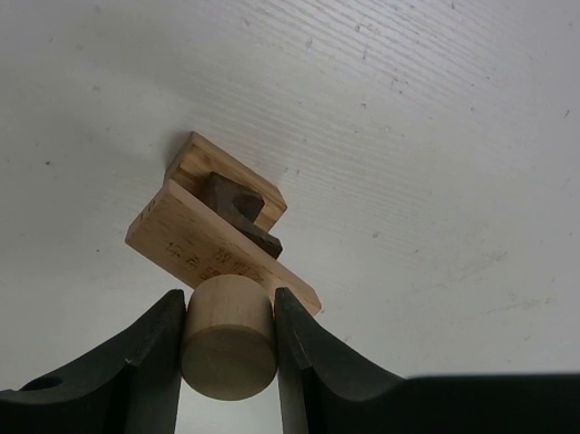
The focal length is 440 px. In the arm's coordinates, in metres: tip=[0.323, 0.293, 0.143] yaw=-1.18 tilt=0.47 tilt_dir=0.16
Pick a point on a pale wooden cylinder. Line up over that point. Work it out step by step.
Pale wooden cylinder: pixel (227, 362)
Where the gripper would land: (230, 297)
Error right in the picture ≈ -0.003 m
Error up in the picture ≈ -0.006 m
Picture right, in the arm's axes = (cos(yaw), sin(yaw)) = (cos(-1.18), sin(-1.18)) = (0.381, -0.925)
Picture up, in the arm's axes = (-sin(yaw), cos(yaw)) = (0.925, 0.381)
Move = error right × picture right + error up × picture up = -0.003 × (0.381, -0.925) + (-0.006) × (0.925, 0.381) = (-0.007, 0.000) m
Goal = tip + move = (0.323, 0.293) + (-0.007, 0.000) = (0.316, 0.293) m
Length of the move = √((-0.007)² + 0.000²) = 0.007 m
Already lined up (within 0.02 m)? 0.007 < 0.02, so yes
